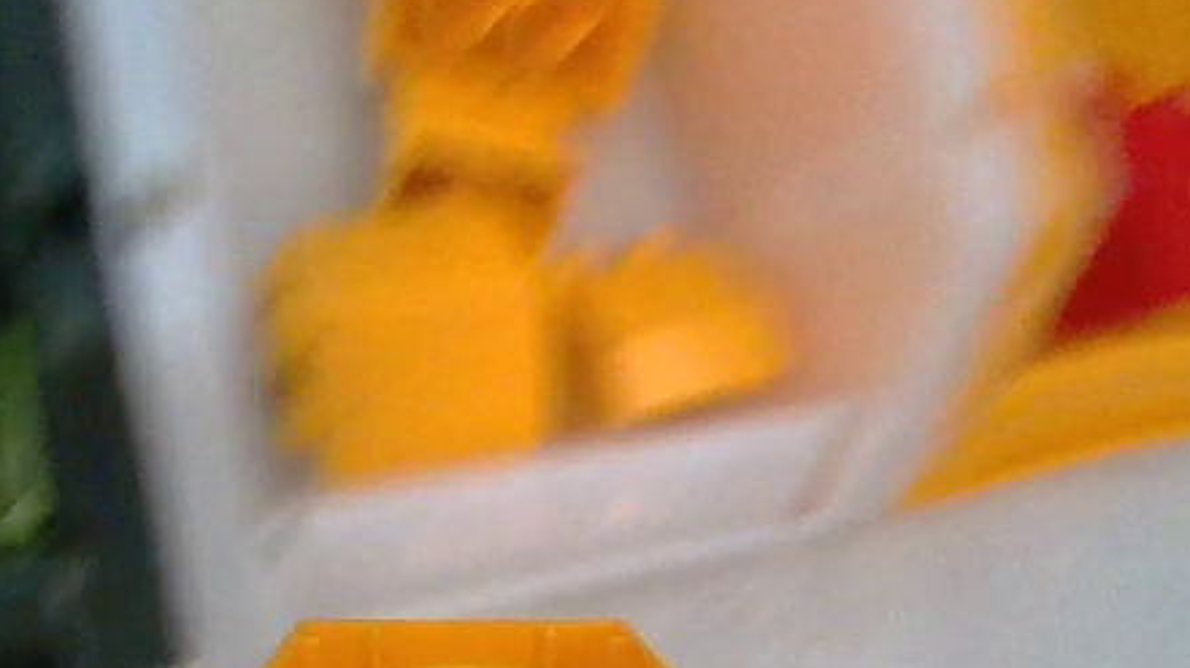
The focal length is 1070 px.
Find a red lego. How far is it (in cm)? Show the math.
Position in the image: (1188, 233)
Edges: (1123, 140), (1176, 301)
Size in pixels = √((1176 − 1123)² + (301 − 140)²) = 169 px
Actual size ≈ 3.4 cm
Depth = focal length × actual size / size in pixels = 1070 × 3.4 / 169 = 21.5 cm
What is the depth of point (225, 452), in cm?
12.9
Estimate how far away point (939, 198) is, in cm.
14.9
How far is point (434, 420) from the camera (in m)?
0.165
